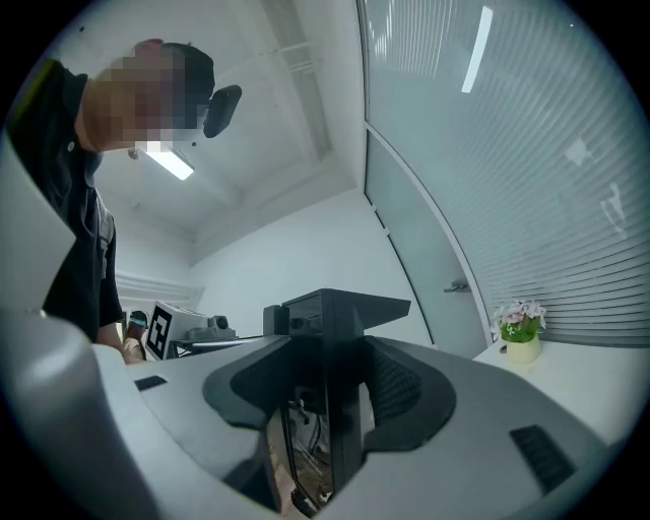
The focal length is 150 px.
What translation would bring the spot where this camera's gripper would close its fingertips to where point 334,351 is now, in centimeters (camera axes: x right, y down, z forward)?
(1.3, 1.1, -1.1)

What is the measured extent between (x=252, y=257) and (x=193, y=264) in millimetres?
1382

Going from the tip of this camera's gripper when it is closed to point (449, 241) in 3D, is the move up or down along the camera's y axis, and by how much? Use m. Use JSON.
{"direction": "up", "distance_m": 0.147}

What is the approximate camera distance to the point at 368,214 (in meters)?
1.710

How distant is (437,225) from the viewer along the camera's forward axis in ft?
2.470

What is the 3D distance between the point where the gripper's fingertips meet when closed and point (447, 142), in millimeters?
800

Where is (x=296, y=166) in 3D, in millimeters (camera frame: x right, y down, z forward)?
(-478, -1481, 2213)

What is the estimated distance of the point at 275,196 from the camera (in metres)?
2.122

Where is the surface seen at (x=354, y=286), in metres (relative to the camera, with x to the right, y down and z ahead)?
(0.299, 0.293, 1.557)

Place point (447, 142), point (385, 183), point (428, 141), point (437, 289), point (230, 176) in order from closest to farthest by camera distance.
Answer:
point (447, 142), point (428, 141), point (437, 289), point (385, 183), point (230, 176)

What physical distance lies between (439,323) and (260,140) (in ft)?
9.348

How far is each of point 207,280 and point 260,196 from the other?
1.547 metres

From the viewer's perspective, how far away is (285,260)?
1793 millimetres

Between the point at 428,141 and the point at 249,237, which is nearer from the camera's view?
the point at 428,141

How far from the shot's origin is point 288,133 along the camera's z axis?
1706 mm

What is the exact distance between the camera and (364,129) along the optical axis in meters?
0.966

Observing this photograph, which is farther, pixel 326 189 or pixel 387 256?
pixel 326 189

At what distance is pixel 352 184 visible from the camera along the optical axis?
1.911 m

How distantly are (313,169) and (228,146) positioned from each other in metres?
1.235

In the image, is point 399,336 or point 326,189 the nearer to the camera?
point 399,336

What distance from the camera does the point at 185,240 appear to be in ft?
6.967

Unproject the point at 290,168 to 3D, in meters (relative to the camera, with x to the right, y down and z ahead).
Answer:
(-0.562, -1.454, 2.222)

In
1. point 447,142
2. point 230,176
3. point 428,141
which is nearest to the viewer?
point 447,142

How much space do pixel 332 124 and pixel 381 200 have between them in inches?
46.42

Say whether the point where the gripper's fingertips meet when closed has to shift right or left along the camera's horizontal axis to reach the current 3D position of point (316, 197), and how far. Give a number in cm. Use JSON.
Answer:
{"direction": "left", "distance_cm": 12.3}

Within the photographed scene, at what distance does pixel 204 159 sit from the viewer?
1462 mm

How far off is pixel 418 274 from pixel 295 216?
1.566 meters
